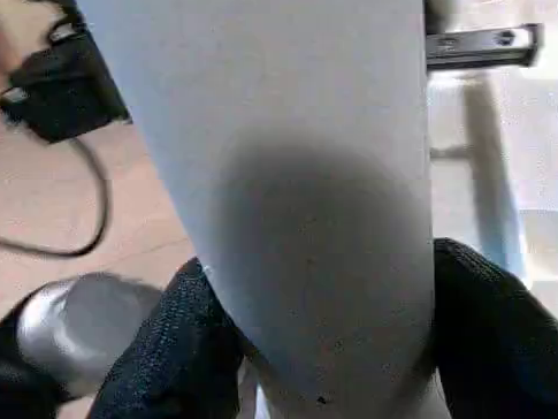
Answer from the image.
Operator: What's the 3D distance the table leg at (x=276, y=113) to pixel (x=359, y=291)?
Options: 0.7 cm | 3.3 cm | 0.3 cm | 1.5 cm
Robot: 3.3 cm
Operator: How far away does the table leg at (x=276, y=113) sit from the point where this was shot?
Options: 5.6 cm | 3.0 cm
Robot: 5.6 cm
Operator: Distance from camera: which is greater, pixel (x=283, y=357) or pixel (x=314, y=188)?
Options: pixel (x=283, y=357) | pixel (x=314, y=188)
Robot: pixel (x=283, y=357)
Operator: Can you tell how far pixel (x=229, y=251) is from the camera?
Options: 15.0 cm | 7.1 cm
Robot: 7.1 cm
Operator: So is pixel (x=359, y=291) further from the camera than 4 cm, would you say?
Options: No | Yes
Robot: Yes
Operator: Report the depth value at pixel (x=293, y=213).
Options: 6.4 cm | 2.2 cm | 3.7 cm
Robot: 6.4 cm
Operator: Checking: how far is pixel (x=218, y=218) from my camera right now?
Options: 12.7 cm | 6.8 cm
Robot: 6.8 cm
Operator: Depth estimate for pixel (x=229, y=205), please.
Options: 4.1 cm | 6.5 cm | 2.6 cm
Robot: 6.5 cm
